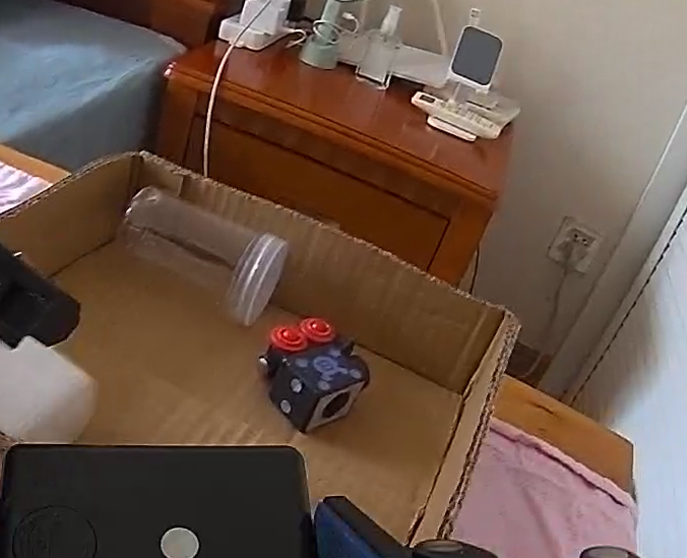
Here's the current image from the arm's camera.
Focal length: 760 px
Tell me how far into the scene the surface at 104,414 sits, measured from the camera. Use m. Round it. 0.33
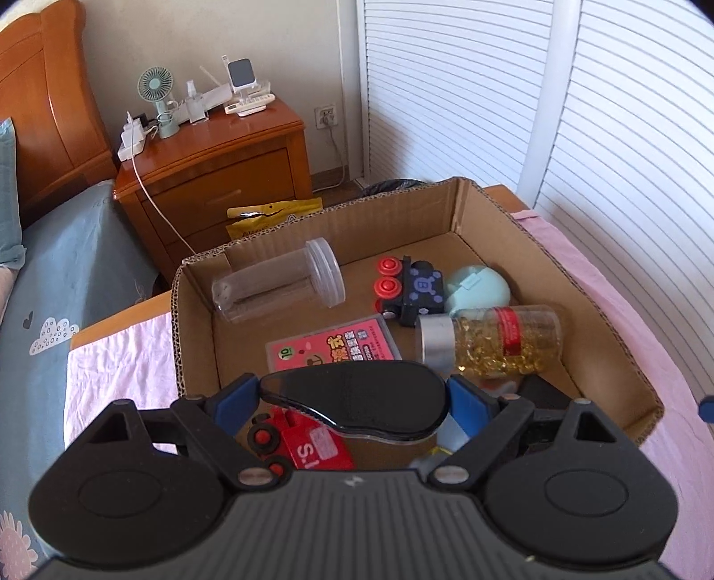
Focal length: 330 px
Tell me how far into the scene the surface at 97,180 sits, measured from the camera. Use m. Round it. 0.66
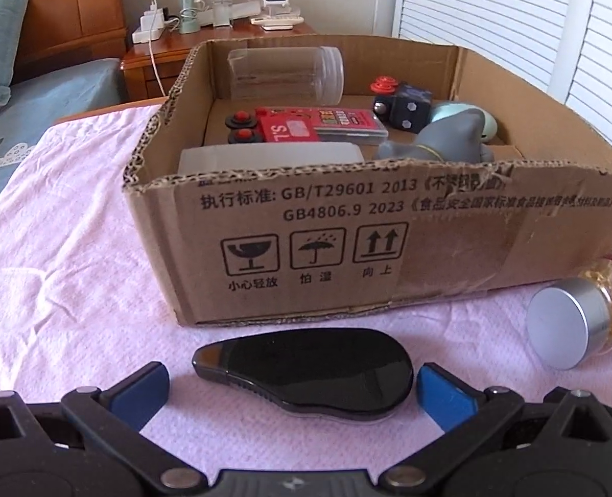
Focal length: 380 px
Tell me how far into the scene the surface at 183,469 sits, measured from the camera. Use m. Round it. 0.06
